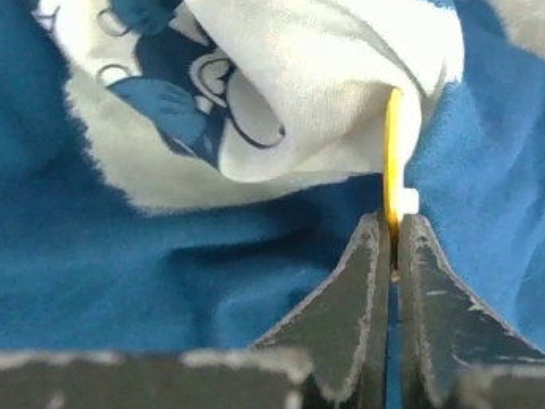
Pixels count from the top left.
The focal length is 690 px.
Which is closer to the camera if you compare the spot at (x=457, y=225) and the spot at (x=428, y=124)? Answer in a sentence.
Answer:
The spot at (x=428, y=124) is nearer.
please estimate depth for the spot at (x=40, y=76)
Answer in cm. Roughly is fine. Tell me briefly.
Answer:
Somewhere near 19 cm.
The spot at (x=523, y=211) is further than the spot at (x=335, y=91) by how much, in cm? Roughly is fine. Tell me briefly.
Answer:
Around 6 cm deeper.
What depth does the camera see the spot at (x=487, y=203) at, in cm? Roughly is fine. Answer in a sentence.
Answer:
That's 19 cm.
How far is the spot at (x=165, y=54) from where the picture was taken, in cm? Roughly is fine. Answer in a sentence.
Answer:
It's about 19 cm away.
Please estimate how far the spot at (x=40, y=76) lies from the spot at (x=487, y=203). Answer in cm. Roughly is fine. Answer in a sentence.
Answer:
It comes to 13 cm.
